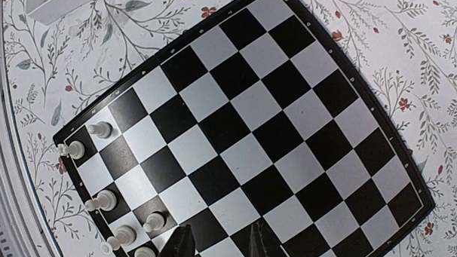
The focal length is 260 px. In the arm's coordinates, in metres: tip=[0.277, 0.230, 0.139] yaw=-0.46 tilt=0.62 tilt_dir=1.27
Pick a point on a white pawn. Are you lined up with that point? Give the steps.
White pawn: at (105, 200)
Going straight down, the gripper lands at: (235, 192)
Error right in the picture: about -0.114 m
Error up in the picture: about -0.012 m
Picture right, in the arm's axes = (cos(yaw), sin(yaw)) = (cos(-0.46), sin(-0.46)) = (0.896, -0.444)
Picture up, in the arm's axes = (-sin(yaw), cos(yaw)) = (0.444, 0.896)
Move = error right * picture right + error up * picture up = -0.114 * (0.896, -0.444) + (-0.012) * (0.444, 0.896) = (-0.107, 0.040) m
Target = tip + move = (0.277, 0.230) + (-0.107, 0.040) = (0.170, 0.270) m
Distance to move = sqrt((-0.107)^2 + 0.040^2) = 0.114 m
Lined up (within 0.02 m)? 0.114 >= 0.02, so no
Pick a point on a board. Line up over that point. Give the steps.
Board: at (249, 121)
Going straight down, the gripper lands at: (235, 192)
Error right in the picture: about 0.013 m
Error up in the picture: about 0.058 m
Picture right, in the arm's axes = (cos(yaw), sin(yaw)) = (cos(-0.46), sin(-0.46)) = (0.896, -0.444)
Picture up, in the arm's axes = (-sin(yaw), cos(yaw)) = (0.444, 0.896)
Move = error right * picture right + error up * picture up = 0.013 * (0.896, -0.444) + 0.058 * (0.444, 0.896) = (0.037, 0.046) m
Target = tip + move = (0.277, 0.230) + (0.037, 0.046) = (0.314, 0.276) m
Distance to move = sqrt(0.037^2 + 0.046^2) = 0.059 m
Lined up already (within 0.02 m)? 0.059 >= 0.02, so no
